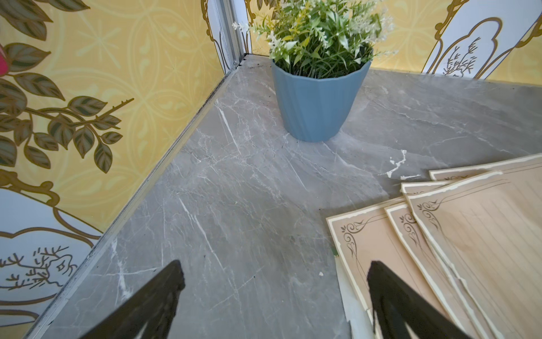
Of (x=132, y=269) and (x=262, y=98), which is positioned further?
(x=262, y=98)

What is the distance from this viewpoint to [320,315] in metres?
0.192

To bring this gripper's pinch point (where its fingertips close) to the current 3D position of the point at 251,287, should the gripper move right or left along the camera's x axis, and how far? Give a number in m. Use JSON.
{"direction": "left", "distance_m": 0.023}

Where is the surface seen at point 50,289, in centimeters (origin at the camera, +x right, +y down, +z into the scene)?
(-28.8, 15.3, 24.5)

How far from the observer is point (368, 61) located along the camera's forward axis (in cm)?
22.7

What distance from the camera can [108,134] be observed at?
286 mm

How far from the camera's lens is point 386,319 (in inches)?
3.15

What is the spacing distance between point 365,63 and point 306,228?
20.3 cm

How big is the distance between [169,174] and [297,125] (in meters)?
0.218

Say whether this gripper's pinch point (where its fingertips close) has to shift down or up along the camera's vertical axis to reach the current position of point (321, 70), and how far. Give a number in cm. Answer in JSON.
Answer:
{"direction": "up", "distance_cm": 15.3}

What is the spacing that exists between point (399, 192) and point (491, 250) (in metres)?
0.096

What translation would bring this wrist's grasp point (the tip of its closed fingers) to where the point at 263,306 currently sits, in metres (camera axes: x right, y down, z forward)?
(-0.010, 0.091, 0.106)

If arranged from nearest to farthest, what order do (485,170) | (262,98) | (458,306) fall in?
(458,306), (485,170), (262,98)

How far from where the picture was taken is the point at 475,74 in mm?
398

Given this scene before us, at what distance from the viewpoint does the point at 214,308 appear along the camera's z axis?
204mm

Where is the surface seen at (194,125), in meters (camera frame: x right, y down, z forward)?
(-0.152, -0.070, 0.368)

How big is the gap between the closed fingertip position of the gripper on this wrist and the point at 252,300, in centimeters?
14.2

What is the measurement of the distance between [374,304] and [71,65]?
0.372 meters

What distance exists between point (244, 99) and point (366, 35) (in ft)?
0.861

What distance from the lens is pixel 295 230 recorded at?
0.242 meters

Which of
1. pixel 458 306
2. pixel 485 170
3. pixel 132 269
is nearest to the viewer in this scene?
pixel 458 306

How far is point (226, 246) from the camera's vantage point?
23.8 centimetres

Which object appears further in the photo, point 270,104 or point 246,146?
point 270,104

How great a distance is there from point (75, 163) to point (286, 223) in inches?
11.54

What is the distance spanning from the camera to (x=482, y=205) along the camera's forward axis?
0.724 ft

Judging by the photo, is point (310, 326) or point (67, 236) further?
point (67, 236)

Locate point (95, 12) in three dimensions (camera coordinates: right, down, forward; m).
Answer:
(-0.229, -0.183, 0.243)
